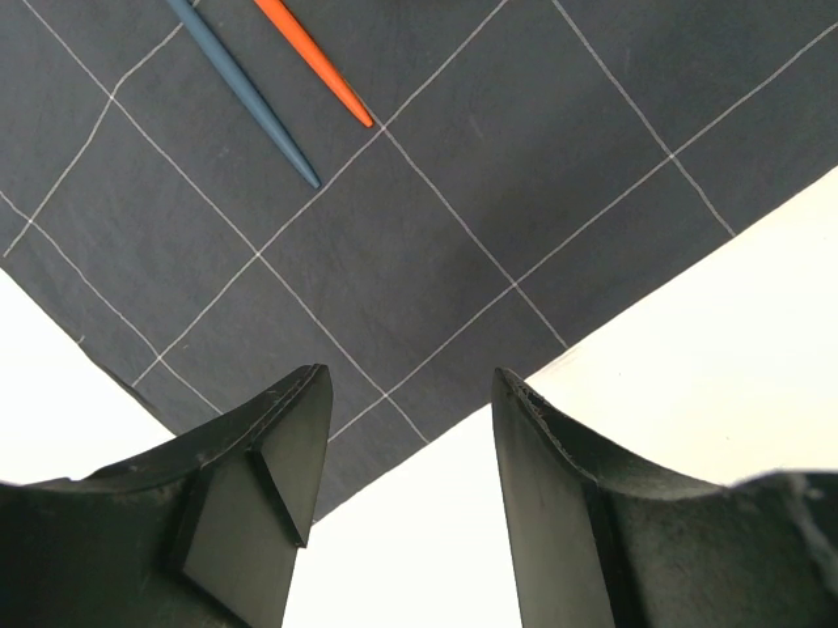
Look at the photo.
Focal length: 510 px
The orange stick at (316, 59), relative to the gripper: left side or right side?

Left

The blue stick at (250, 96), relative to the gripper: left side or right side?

Left

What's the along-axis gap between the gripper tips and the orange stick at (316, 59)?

15.0 centimetres

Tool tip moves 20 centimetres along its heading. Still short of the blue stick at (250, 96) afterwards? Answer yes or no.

No

